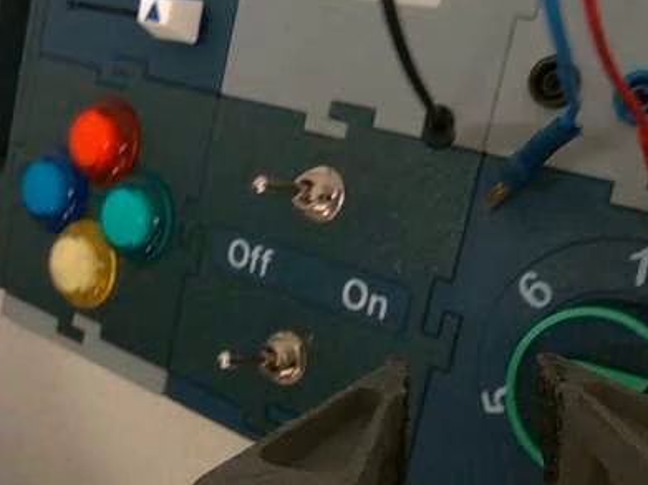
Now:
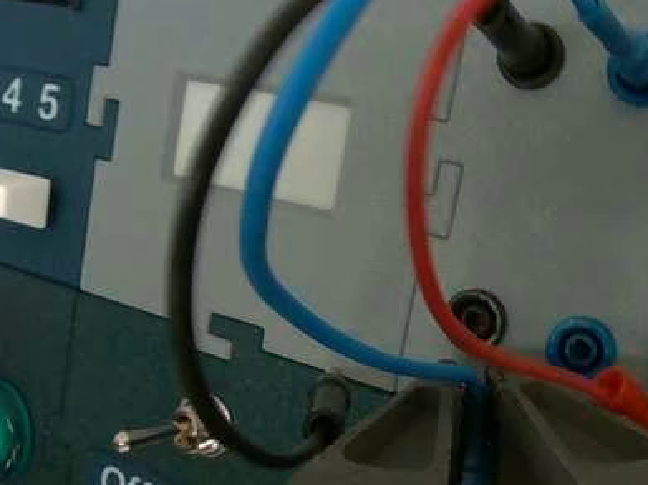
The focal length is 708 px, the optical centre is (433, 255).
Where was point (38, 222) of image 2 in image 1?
[191, 37]
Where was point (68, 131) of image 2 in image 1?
out of view
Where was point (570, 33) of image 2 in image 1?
out of view
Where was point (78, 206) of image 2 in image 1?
[223, 25]
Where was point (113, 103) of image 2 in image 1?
out of view
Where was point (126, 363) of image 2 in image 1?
[257, 151]
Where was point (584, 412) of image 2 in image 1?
on the gripper
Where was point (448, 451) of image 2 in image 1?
on the gripper
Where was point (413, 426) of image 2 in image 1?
on the gripper
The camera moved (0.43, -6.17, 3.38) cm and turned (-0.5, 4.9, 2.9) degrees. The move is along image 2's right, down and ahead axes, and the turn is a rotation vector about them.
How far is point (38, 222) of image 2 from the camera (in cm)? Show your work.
In image 1: (191, 37)
Lens distortion: small
Without the rotation = (191, 37) rotated by (0.5, -4.9, -2.9) degrees = (109, 37)
Parallax in y = 37 - 222 = -185 px
Pixels from centre = 37 - 255 = -218 px
Depth = (focal length * move down - pixels from centre * move ahead) / parallax = (708 * (-6.17) - (-218) * 3.38) / (-185) = (-4368.36 - (-736.84)) / (-185) = -3631.52 / (-185) = 19.6 cm
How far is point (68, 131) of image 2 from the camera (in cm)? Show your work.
In image 1: out of view, so can't triangulate
Depth by eye ≈ 19.4 cm
